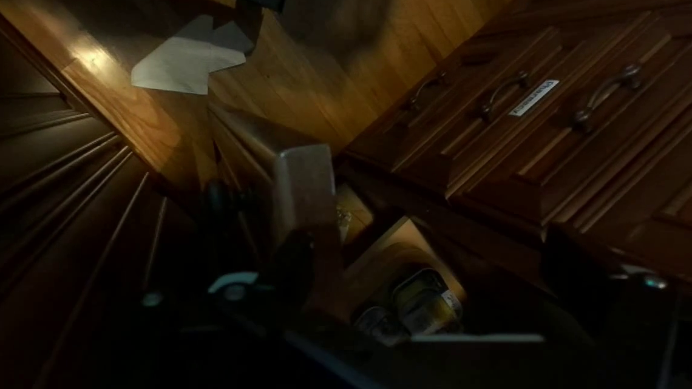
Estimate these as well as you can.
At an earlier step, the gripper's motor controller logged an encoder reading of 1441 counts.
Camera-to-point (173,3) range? The depth is 91.0 cm.
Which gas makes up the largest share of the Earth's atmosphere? Nitrogen
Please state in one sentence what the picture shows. The picture shows a dim, tilted view of brown wooden furniture with metal handles beside a wooden floor, with shadowed objects and gripper parts in the foreground.
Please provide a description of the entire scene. The photo shows a dimly lit view of dark brown wooden furniture with panelled fronts and curved metal handles, one of which has a white label near it. A lighter wooden floor is visible behind, with a pale, flat, irregularly shaped item on it. Several dark objects lie in the shadowed area near the bottom, alongside parts of the gripper.
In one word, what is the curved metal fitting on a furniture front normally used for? Pulling
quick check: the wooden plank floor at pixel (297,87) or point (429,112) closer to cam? Point (429,112) is the nearer one.
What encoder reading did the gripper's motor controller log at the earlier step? 1441 counts
